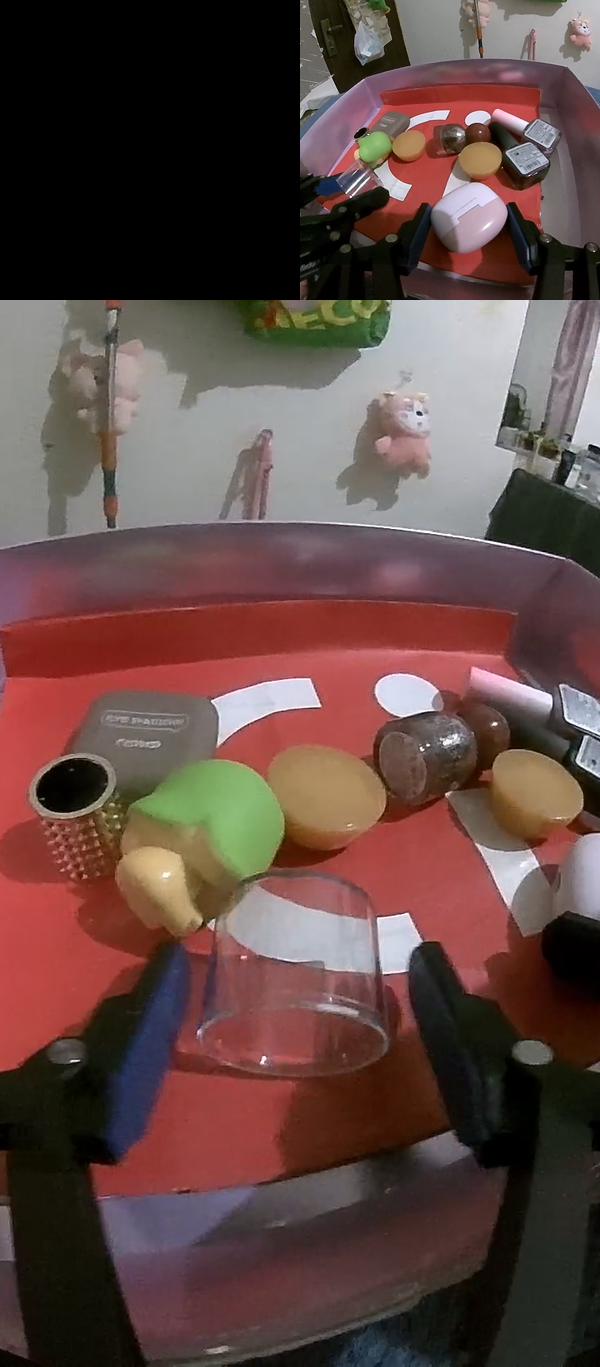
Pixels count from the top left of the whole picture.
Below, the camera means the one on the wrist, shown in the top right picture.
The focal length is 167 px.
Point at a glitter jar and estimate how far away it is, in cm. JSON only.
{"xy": [450, 138], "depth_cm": 16.0}
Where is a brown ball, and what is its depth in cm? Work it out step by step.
Position in the image: (479, 133)
Opposite edges: (465, 134), (490, 131)
Size in pixels = sqrt((490 - 465)**2 + (134 - 131)**2) = 25 px
Actual size ~ 2.4 cm
Distance = focal length * actual size / size in pixels = 167 * 2.4 / 25 = 16.0 cm
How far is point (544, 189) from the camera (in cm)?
13.6
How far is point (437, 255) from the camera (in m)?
0.11
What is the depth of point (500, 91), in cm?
20.0
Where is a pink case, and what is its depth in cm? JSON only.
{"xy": [469, 217], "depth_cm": 10.1}
